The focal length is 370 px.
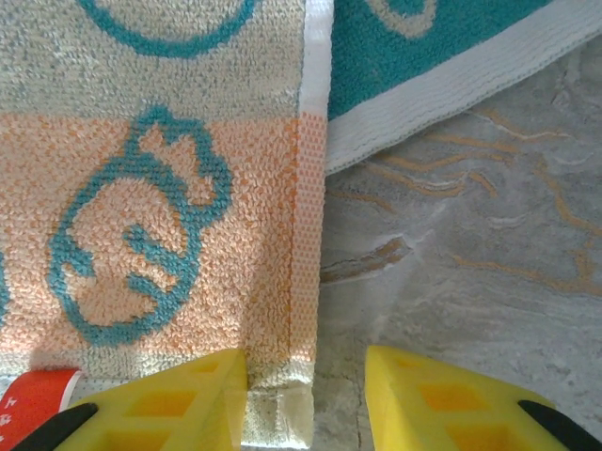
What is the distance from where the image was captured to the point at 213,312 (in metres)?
0.09

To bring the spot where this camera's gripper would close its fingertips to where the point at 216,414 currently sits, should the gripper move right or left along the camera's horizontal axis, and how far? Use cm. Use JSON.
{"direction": "left", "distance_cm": 1.7}

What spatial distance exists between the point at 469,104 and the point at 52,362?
13.0 cm

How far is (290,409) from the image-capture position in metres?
0.09

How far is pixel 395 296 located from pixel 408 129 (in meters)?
0.04

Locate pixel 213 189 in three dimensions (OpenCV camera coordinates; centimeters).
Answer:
(-2.3, -0.9, 9.4)

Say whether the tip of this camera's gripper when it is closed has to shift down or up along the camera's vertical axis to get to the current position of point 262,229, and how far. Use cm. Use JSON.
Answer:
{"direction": "up", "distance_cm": 3.4}

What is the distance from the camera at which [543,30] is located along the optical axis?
3.52 inches

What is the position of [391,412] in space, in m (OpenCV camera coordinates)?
(0.017, 0.036, 0.070)

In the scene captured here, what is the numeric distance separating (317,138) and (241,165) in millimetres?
20

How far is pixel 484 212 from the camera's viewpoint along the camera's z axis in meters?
0.09

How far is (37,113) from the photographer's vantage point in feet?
0.32

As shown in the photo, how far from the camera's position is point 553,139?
8.9 centimetres

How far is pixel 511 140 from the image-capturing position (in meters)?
0.09

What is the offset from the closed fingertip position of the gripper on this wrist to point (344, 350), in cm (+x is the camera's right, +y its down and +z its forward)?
(1.0, -0.3, 0.1)

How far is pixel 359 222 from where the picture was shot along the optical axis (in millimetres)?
95

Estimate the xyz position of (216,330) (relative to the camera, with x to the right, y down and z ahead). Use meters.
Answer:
(-0.022, 0.027, 0.094)

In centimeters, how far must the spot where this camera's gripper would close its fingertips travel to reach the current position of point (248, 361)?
1.5

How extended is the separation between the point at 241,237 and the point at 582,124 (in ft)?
0.29

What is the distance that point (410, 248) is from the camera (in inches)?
3.66

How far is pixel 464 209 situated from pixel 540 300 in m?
0.03

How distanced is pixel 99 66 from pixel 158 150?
1.13 inches
